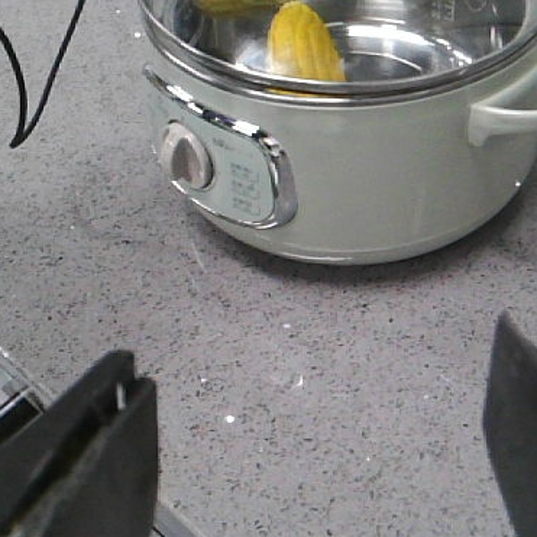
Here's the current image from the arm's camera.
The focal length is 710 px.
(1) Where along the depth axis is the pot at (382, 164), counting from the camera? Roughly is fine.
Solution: 14 in
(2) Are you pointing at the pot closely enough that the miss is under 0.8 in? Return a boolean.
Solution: false
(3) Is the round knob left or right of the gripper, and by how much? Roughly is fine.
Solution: 3 in left
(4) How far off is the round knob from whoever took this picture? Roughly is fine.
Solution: 15 in
